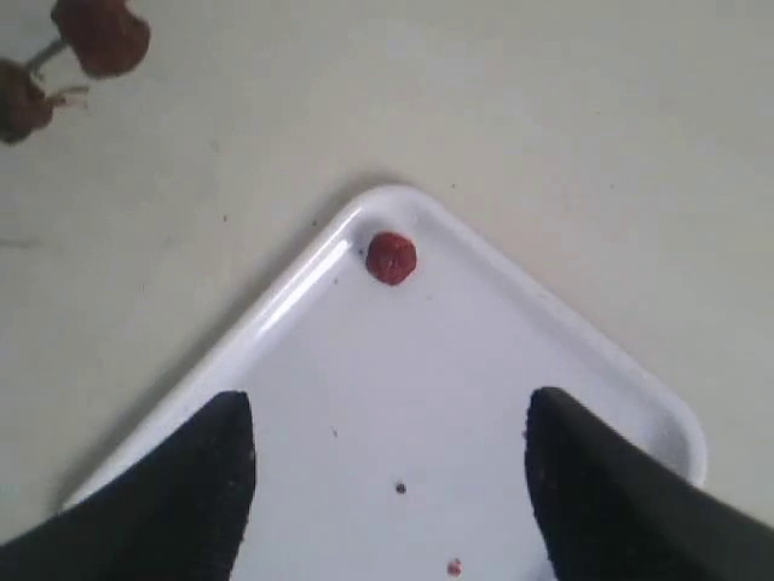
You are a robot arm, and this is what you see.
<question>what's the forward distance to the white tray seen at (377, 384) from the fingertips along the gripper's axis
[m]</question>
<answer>roughly 0.141 m</answer>
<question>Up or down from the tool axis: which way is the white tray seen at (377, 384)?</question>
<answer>down</answer>
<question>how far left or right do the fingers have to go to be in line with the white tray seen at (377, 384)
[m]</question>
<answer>left by 0.003 m</answer>
